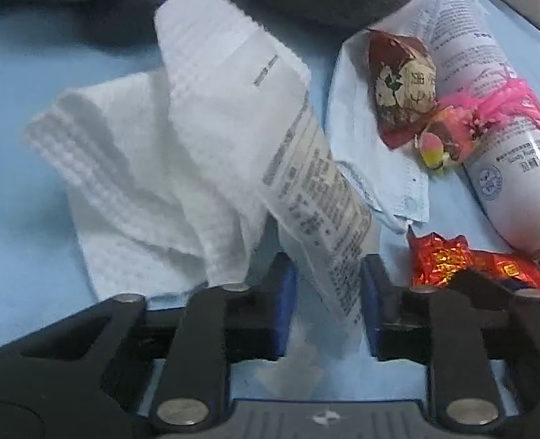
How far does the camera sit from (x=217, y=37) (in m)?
0.151

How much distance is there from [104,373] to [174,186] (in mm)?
81

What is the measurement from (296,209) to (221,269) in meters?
0.030

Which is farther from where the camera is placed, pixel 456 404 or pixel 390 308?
pixel 390 308

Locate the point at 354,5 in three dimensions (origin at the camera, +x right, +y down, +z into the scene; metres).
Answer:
(0.042, -0.108, 0.230)

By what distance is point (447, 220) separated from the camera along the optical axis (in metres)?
0.253

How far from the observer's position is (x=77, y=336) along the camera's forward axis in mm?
87

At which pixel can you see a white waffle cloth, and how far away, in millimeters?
(147, 167), 140 millimeters

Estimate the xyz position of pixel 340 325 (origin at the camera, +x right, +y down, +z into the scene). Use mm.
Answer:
(26, 40, 182)

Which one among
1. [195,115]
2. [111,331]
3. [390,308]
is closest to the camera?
[111,331]

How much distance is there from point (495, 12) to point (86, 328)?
537 mm

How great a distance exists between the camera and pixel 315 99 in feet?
0.781

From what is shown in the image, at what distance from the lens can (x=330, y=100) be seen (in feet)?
0.774

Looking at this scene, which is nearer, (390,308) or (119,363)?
(119,363)

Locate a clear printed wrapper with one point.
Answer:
(304, 160)

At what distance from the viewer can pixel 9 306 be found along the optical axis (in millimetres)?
122

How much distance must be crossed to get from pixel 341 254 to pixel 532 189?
15.4 centimetres

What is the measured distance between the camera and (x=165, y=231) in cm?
15.0

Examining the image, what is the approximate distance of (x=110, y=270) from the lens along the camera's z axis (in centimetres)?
14.3
